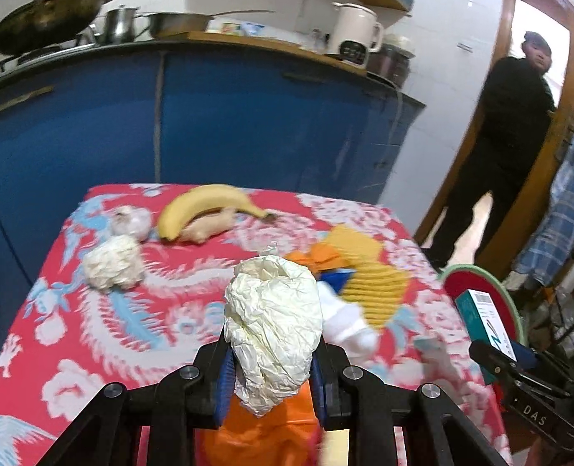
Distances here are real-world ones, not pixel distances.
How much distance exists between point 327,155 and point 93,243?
774 mm

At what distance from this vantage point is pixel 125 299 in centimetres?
21.6

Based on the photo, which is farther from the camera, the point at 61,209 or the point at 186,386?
the point at 61,209

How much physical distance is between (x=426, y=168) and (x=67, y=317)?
1477 millimetres

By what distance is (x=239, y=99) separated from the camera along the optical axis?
523 millimetres

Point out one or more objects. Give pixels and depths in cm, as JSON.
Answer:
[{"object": "crumpled cream paper ball", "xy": [273, 330], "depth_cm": 8.9}]

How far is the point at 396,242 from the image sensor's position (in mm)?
407

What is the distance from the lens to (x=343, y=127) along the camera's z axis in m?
0.828

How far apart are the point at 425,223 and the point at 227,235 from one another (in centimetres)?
129.1

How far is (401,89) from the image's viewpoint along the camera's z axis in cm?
113.8

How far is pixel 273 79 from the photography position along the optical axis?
0.540 meters

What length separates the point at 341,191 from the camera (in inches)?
43.03

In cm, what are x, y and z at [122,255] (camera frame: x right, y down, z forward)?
(-15.5, 1.8, 20.7)

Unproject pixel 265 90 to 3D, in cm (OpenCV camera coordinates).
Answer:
(-4.6, -34.3, 55.0)

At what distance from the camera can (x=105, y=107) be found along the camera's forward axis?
1.102 feet

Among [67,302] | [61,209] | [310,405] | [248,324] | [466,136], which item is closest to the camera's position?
[248,324]

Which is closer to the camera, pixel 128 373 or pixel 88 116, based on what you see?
pixel 128 373

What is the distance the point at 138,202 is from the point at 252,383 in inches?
13.76
